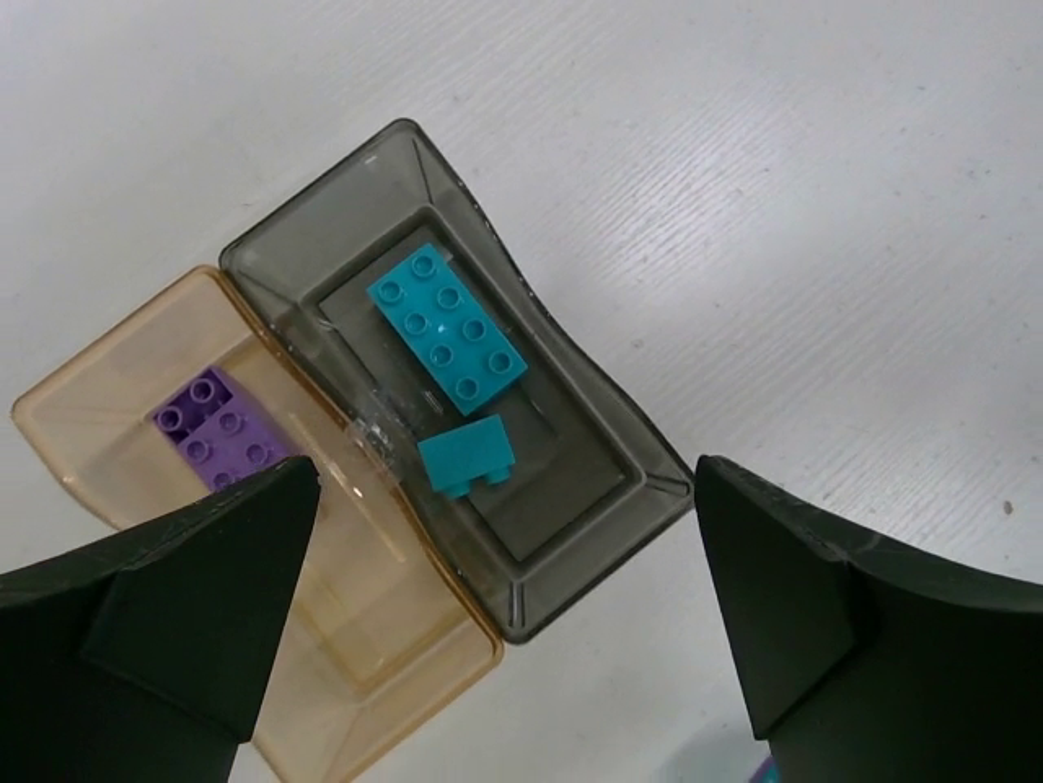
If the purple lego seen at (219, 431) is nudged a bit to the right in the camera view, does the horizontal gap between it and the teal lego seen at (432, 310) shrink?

yes

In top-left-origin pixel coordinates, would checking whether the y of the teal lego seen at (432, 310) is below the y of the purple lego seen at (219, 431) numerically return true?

yes

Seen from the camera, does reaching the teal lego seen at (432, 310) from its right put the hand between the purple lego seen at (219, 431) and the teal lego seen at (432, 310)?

no

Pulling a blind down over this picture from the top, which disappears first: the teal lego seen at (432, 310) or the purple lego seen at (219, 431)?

the teal lego

